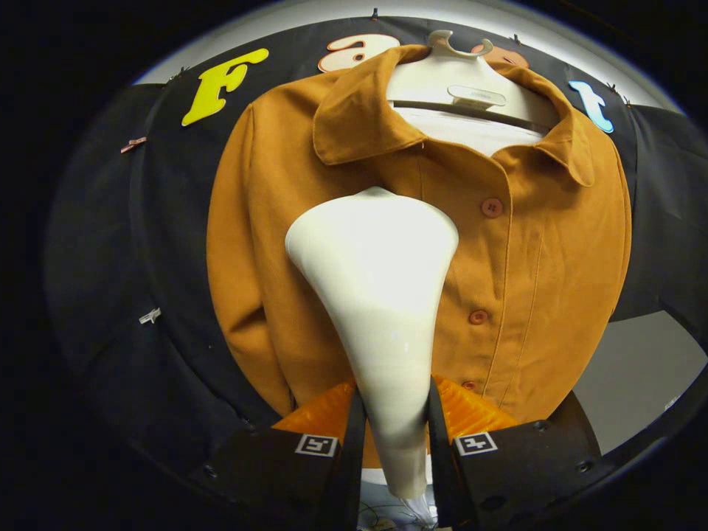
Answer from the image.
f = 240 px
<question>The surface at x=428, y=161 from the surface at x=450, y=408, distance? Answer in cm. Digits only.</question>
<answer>16.1</answer>
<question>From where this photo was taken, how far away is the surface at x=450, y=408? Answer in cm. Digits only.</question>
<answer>8.5</answer>
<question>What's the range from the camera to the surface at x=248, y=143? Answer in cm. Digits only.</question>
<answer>15.1</answer>
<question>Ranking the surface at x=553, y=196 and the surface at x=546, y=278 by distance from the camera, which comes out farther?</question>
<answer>surface at x=546, y=278</answer>
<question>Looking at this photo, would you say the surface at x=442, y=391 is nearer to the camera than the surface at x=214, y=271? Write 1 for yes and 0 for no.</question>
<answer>1</answer>
